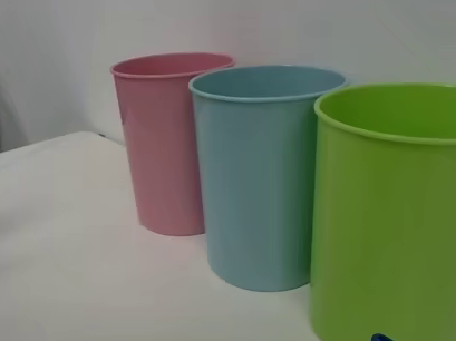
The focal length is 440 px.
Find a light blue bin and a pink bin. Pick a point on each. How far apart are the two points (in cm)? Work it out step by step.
Light blue bin: pixel (256, 144), depth ~ 41.4 cm
Pink bin: pixel (156, 105), depth ~ 52.3 cm
Difference across the image ~ 12.6 cm
Depth difference = 52.3 - 41.4 = 10.9 cm
Total distance = sqrt(difference across the image**2 + depth difference**2) = sqrt(12.6**2 + 10.9**2) = 16.7 cm
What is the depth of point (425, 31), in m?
0.412
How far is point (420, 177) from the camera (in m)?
0.294
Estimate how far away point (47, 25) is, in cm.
105.8
